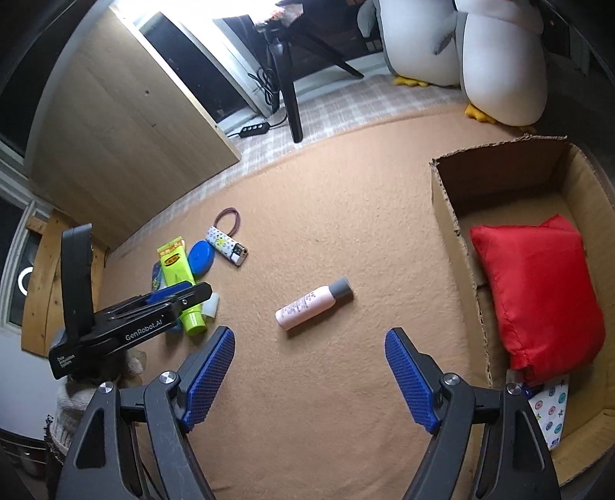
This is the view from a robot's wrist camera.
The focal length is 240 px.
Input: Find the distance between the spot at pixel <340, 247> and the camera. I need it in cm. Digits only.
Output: 22.9
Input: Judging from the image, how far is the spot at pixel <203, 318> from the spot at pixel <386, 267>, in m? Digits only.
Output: 0.219
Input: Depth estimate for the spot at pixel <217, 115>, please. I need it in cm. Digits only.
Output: 41.9
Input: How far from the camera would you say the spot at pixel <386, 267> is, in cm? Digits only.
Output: 20.2
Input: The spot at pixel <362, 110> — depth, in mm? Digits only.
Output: 290
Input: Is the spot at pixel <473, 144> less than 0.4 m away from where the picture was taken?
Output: yes
